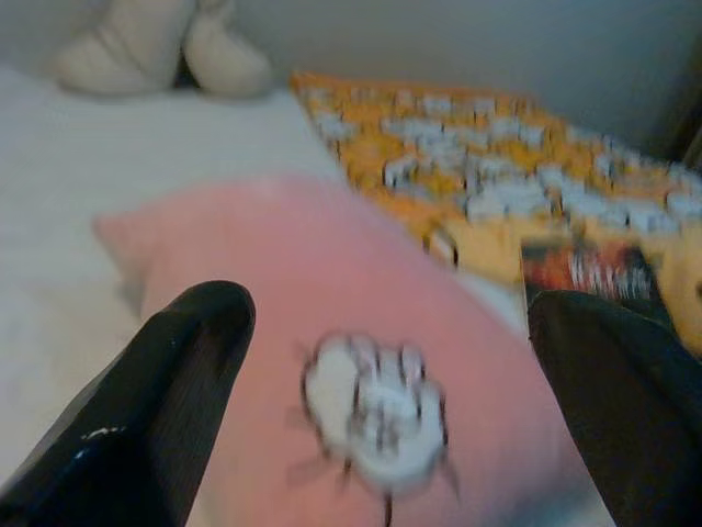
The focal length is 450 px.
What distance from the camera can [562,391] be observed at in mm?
92

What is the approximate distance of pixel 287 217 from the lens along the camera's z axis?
14.41 inches

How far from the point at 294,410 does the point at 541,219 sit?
610 mm

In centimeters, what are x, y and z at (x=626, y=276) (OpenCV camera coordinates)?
(31.9, 1.5, 52.5)

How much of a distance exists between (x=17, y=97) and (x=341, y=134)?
0.69 m

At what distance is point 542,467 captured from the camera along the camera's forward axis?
0.23 metres

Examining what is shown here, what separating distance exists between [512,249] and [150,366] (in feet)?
1.89

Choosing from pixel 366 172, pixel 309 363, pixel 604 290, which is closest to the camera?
pixel 309 363

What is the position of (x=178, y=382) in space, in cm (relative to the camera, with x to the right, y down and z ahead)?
(-2.7, 1.8, 6.6)

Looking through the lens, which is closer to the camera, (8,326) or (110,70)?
(8,326)

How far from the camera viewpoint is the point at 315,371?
0.24m

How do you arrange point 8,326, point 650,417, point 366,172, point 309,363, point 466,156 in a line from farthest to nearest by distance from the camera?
point 466,156 → point 366,172 → point 8,326 → point 309,363 → point 650,417

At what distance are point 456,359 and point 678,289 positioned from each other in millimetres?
374

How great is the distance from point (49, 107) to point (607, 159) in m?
1.21

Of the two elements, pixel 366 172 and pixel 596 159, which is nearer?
pixel 366 172

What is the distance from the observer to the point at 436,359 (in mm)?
258

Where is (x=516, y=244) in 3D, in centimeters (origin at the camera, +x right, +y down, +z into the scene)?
(21.2, -2.6, 59.4)

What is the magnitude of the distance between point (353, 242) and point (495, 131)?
0.90m

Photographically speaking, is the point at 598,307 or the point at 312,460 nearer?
the point at 598,307

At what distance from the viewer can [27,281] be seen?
1.487ft

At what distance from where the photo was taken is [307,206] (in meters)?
0.38

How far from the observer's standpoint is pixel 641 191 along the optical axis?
34.58 inches

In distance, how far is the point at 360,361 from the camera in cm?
25.1
